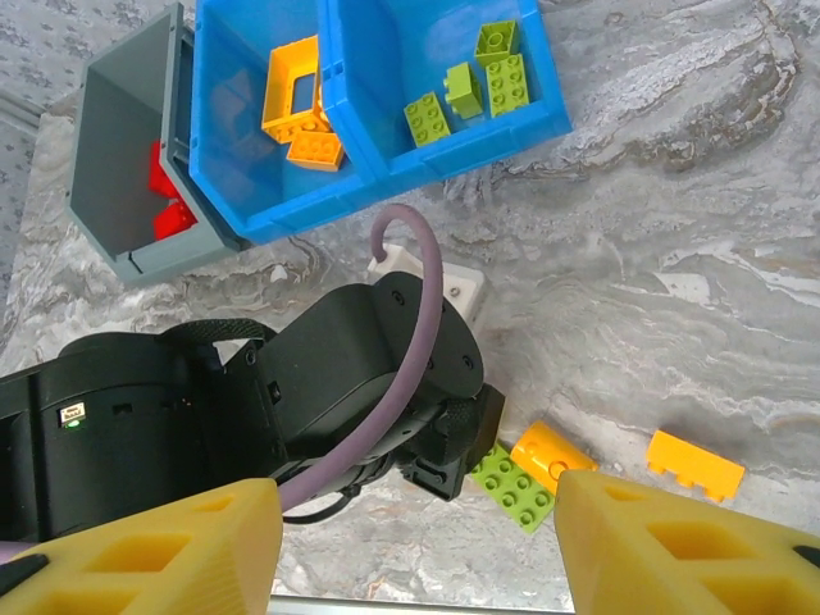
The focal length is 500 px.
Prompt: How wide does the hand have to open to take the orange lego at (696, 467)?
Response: 2.4 cm.

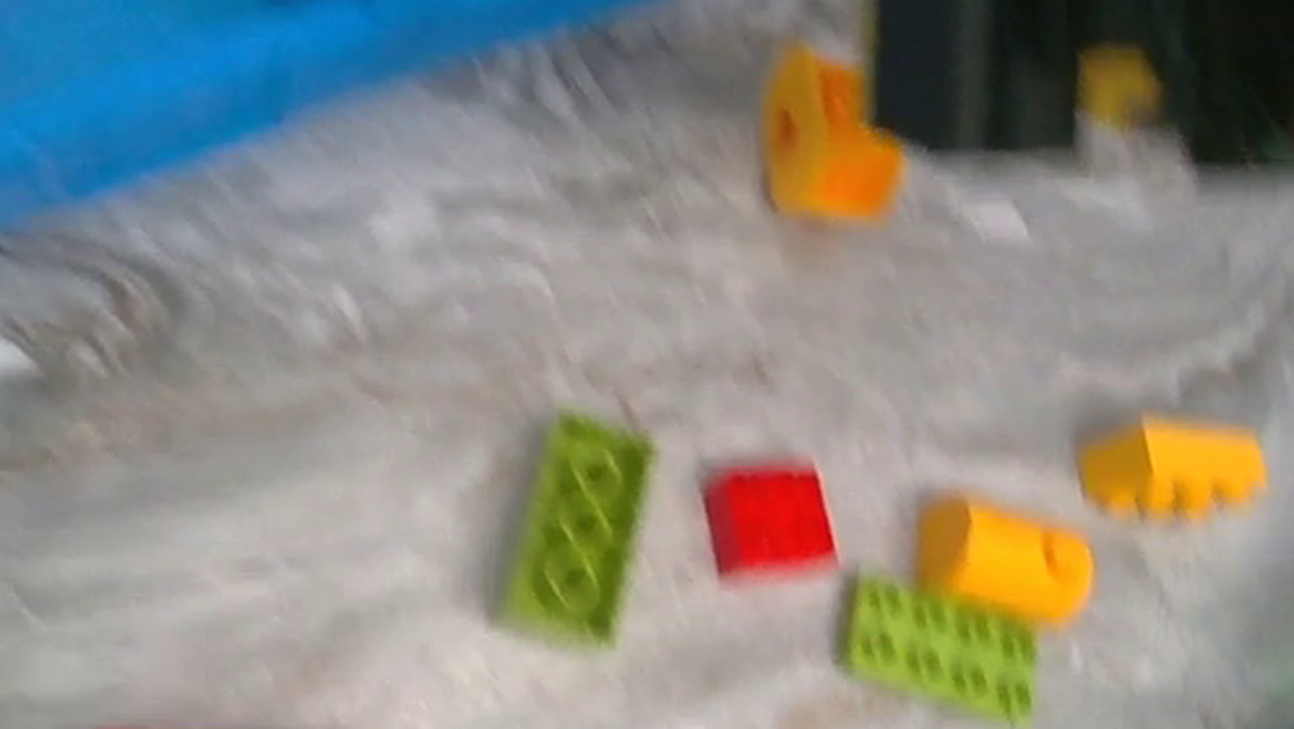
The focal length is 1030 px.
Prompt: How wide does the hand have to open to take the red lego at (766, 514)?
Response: 3.5 cm.

